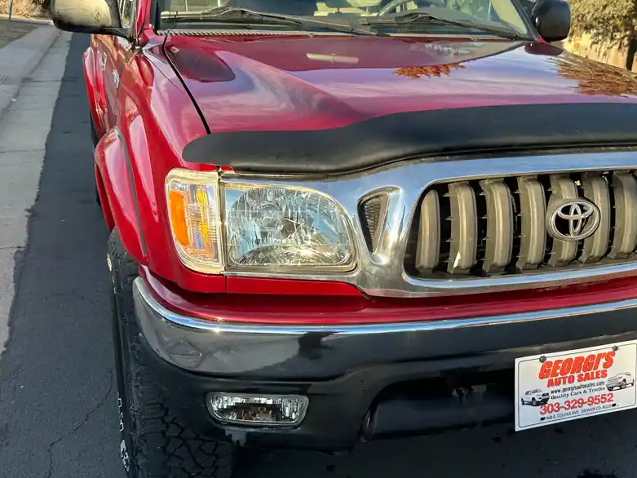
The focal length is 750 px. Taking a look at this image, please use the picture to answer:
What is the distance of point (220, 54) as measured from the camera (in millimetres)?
2524

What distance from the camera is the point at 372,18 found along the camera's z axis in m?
3.14

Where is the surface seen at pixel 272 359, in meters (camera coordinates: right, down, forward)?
(-0.11, 0.28, 1.75)

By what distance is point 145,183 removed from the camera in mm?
2010

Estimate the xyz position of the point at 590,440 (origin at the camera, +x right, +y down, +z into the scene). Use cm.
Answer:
(103, 76, 277)

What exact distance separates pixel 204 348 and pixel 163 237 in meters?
0.30

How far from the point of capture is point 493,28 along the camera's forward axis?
324cm

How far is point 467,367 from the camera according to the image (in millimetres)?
1807

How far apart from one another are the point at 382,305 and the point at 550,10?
92.0 inches

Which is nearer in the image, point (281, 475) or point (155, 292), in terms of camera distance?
point (155, 292)

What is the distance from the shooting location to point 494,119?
1844 millimetres

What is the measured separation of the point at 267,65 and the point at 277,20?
74 cm

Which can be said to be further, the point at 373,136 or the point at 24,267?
the point at 24,267

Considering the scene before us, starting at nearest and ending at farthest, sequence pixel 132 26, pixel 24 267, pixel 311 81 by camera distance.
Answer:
pixel 311 81
pixel 132 26
pixel 24 267

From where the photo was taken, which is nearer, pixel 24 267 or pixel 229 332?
pixel 229 332

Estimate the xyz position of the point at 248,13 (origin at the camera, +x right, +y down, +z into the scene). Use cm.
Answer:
(-27, -89, 301)

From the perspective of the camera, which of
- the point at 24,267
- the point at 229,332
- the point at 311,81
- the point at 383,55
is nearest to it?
the point at 229,332

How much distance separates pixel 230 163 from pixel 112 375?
188 cm

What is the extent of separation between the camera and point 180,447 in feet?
7.16

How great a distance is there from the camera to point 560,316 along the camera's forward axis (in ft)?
6.12

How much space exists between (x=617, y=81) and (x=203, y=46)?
4.66ft

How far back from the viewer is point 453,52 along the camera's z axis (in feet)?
8.77

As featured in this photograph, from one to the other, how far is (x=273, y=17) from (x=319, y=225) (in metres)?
1.49
